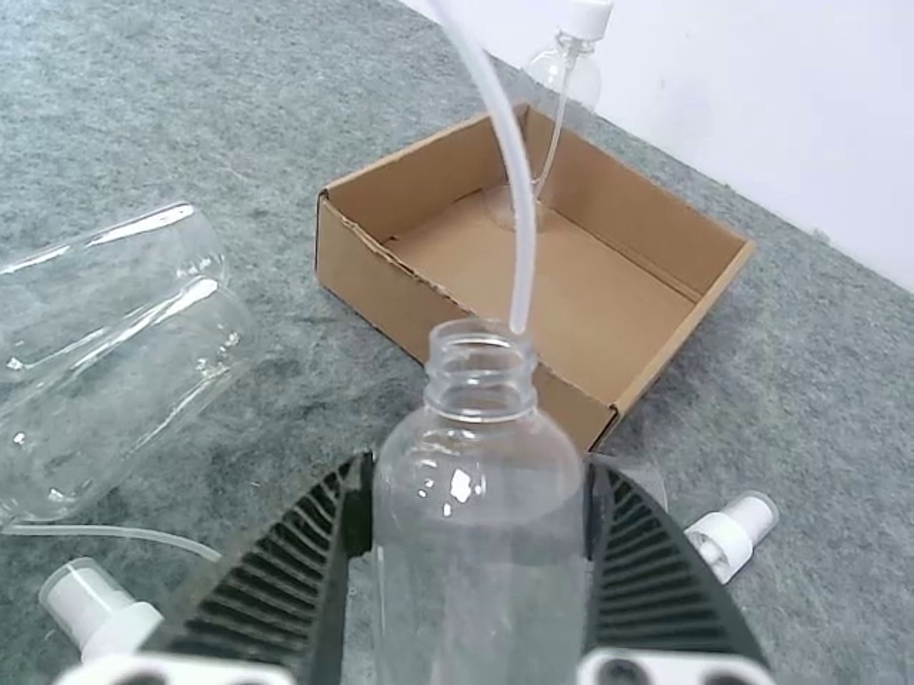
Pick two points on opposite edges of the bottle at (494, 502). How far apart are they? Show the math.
Real size: about 4.0 cm
Edges: (373, 504), (583, 501)
Size in the image = sqrt((583 - 373)^2 + (504 - 501)^2) = 210 px
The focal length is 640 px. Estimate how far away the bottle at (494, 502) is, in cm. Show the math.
Distance = focal length * real size / size in the image = 640 * 4.0 / 210 = 12.2 cm
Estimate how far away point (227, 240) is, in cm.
32.4
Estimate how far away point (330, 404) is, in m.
0.28
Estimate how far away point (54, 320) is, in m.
0.27
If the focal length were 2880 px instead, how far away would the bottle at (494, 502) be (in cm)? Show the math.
Distance = focal length * real size / size in the image = 2880 * 4.0 / 210 = 54.9 cm
